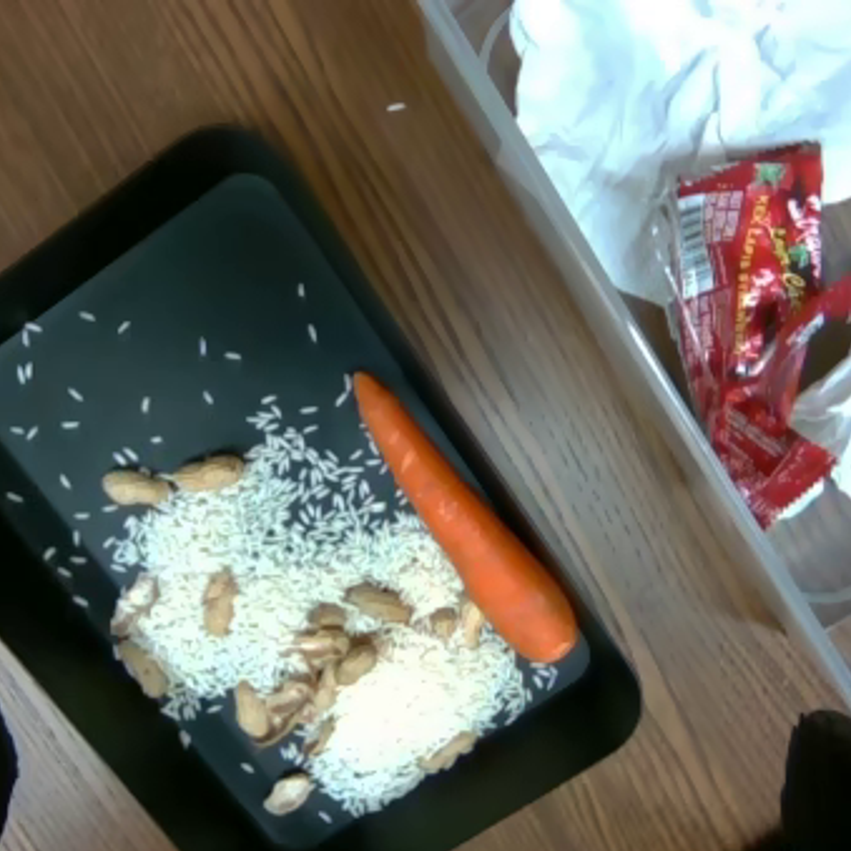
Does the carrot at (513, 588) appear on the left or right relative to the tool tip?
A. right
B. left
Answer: A.
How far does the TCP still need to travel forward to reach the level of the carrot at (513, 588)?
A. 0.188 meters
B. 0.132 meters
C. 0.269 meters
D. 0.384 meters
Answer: A.
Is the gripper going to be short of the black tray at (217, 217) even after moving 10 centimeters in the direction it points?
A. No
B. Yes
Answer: B.
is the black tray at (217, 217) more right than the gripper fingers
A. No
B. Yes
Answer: A.
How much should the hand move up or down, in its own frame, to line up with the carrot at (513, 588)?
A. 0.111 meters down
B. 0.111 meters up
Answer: A.
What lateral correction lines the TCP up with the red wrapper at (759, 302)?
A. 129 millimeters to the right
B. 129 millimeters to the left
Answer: A.
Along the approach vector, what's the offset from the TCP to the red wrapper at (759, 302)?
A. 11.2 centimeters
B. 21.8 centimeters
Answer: B.
